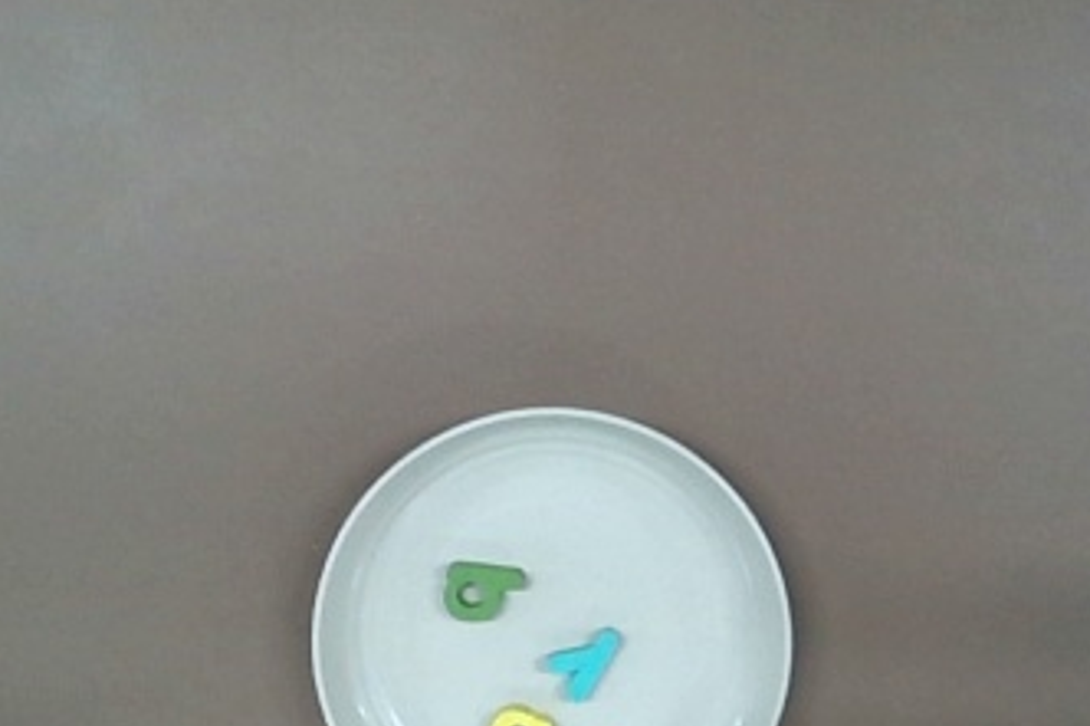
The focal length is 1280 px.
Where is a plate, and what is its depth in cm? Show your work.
Location: (556, 714)
Edge pixels: (313, 642), (789, 642)
Span in the image = 789 - 313 = 476 px
Real span ≈ 19.8 cm
Distance from the camera = focal length × real span / span in the image = 1280 × 19.8 / 476 = 53.2 cm
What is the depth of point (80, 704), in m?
0.56
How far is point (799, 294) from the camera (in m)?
0.53
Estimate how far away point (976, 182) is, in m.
0.53
